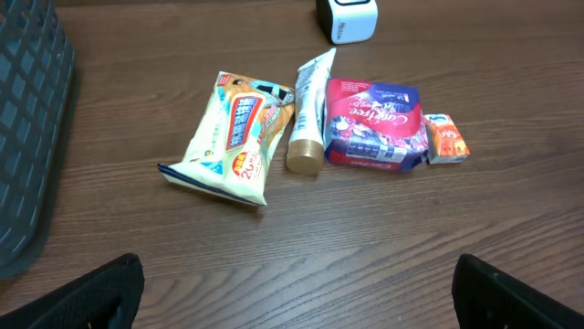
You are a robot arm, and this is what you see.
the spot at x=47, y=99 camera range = 0.340 metres.
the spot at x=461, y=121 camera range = 0.476 metres.
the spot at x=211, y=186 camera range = 0.340 metres.
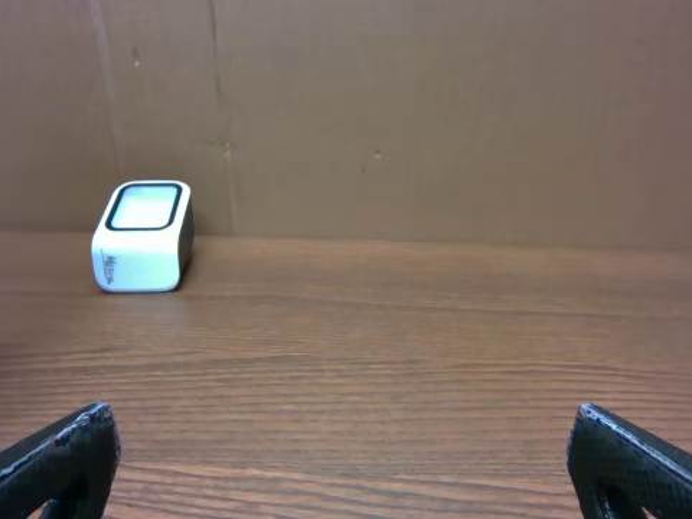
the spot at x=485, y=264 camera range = 0.579 metres.
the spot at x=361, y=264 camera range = 0.573 metres.
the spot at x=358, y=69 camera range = 0.550 metres.
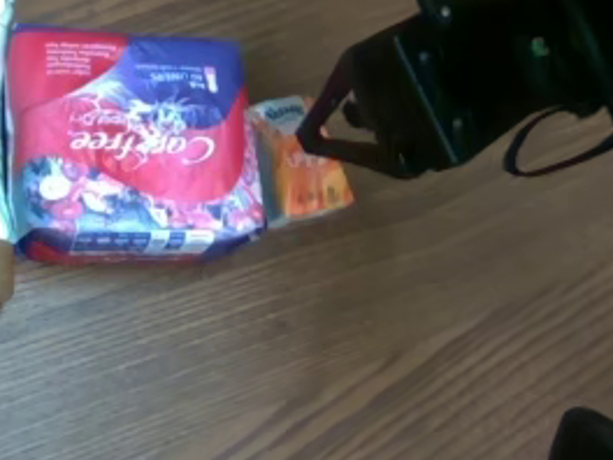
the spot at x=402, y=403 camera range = 0.474 metres.
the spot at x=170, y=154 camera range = 0.391 metres.
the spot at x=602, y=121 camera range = 0.633 metres.
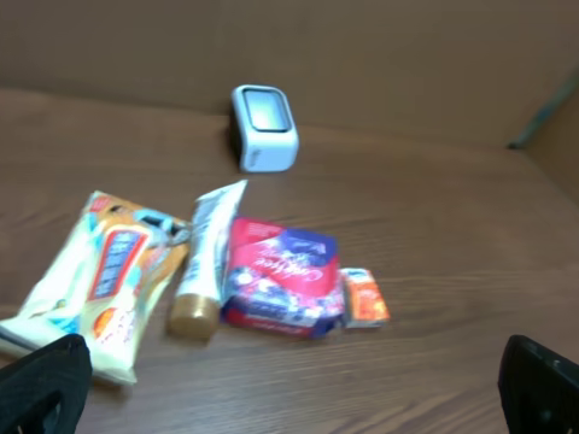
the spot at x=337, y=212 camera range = 0.622 metres.
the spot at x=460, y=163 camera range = 0.888 metres.
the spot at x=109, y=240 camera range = 0.410 metres.
